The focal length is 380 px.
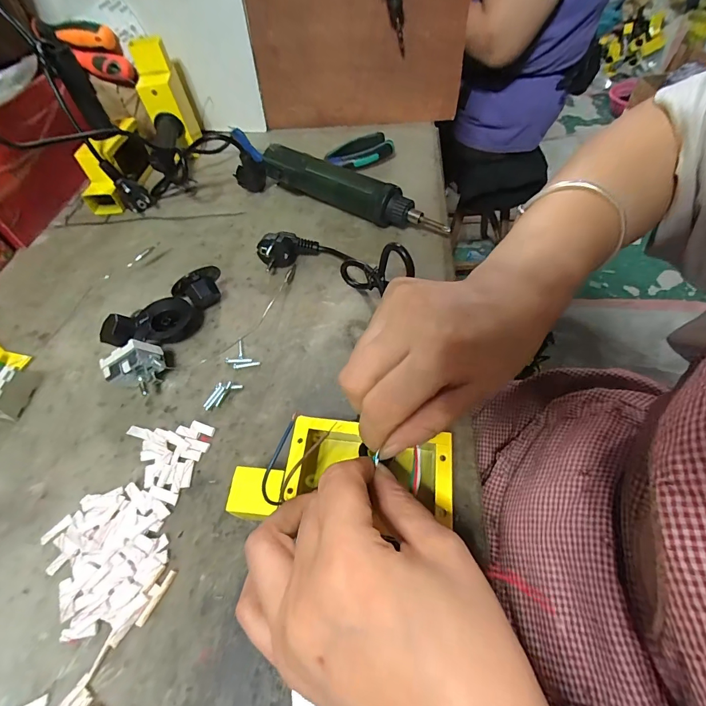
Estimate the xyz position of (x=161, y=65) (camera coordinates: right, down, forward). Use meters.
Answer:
(-0.246, -0.369, 0.484)

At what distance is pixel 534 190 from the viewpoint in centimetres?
105.9

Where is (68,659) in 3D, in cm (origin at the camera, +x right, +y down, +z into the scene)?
(-16.2, 17.4, 21.5)

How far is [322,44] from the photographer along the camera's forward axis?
0.515m

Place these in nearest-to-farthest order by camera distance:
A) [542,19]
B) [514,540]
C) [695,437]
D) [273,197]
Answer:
[695,437]
[514,540]
[273,197]
[542,19]

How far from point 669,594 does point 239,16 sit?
68.2 centimetres

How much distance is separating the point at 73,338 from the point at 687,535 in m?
0.476

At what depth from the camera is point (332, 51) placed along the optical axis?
521mm

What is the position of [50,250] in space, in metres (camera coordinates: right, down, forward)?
(-0.360, -0.122, 0.450)

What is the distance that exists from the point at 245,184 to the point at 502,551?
19.44 inches

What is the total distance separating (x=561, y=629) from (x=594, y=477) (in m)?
0.116

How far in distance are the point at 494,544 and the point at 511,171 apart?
3.283 feet

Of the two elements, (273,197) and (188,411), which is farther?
(273,197)

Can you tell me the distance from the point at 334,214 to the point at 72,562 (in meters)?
0.394

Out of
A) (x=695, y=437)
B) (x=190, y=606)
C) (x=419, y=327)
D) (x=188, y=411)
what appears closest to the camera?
(x=419, y=327)

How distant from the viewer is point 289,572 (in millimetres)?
153

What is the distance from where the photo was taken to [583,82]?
989 mm

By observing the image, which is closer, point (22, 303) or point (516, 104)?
point (22, 303)

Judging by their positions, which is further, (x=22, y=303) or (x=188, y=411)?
(x=22, y=303)

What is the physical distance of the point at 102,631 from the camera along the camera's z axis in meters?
0.221

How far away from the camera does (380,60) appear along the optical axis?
519 millimetres

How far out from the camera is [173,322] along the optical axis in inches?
13.63

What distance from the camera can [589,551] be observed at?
11.14 inches
